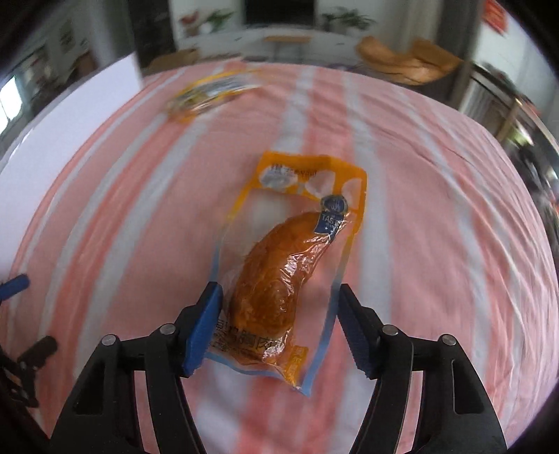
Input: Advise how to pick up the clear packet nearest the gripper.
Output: Pinch its sides gently
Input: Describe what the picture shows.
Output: A black two-fingered gripper reaches toward a clear packet with orange edges and brown contents, with another packet lying farther back on a striped surface.
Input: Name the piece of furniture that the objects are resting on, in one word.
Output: Table
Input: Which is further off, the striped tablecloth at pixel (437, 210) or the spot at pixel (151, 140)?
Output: The spot at pixel (151, 140), it's more distant.
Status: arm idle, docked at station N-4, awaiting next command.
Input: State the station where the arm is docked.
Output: Station N-4
